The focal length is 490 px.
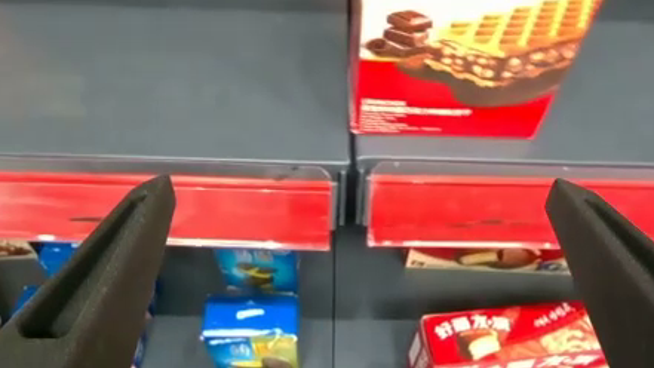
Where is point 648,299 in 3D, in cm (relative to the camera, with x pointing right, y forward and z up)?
(5.7, 8.3, -2.0)

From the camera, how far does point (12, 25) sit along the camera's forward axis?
0.304 meters

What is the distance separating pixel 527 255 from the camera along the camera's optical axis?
587mm

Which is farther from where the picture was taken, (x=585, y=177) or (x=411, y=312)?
(x=411, y=312)

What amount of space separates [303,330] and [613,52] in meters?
0.415

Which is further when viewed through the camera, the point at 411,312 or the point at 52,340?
the point at 411,312

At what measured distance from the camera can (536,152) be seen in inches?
9.51

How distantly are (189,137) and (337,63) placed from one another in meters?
0.098

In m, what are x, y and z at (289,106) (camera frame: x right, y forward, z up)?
(-0.020, 0.266, 0.042)

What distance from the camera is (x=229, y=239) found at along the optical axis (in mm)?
248

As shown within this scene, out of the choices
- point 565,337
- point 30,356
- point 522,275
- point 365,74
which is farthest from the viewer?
point 522,275

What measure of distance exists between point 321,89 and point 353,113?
3.5cm

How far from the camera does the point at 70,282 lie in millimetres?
85

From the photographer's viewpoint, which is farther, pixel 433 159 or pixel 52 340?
pixel 433 159

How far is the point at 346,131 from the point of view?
0.254m

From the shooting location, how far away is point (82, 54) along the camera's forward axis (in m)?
0.289

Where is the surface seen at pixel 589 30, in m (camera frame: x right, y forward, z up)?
(0.165, 0.307, 0.096)

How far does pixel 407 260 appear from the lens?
612mm

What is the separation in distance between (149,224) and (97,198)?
15.6 cm

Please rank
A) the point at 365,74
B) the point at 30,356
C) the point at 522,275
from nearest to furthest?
1. the point at 30,356
2. the point at 365,74
3. the point at 522,275

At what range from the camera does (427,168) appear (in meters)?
0.238

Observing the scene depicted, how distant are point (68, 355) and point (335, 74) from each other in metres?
0.233
